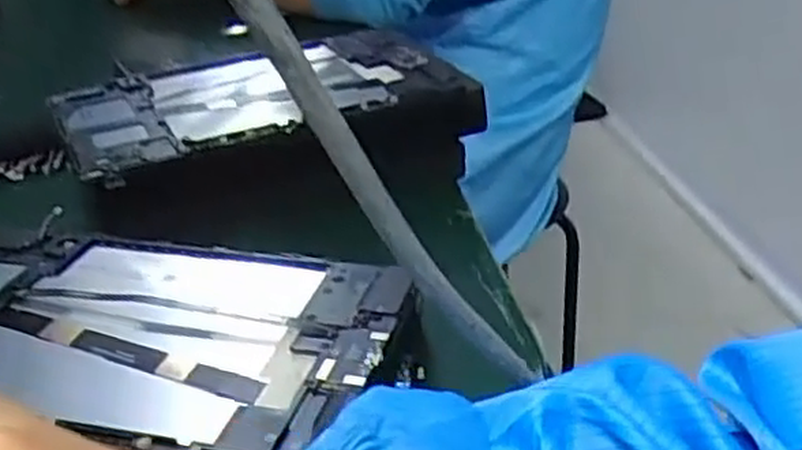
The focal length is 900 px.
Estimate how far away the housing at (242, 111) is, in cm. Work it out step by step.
Opposite edges: (61, 139), (475, 83)
Physical size ≈ 27.2 cm
Size in the image = √((475 − 61)² + (139 − 83)²) = 418 px
Depth = focal length × physical size ÷ size in the image = 900 × 27.2 ÷ 418 = 58.6 cm
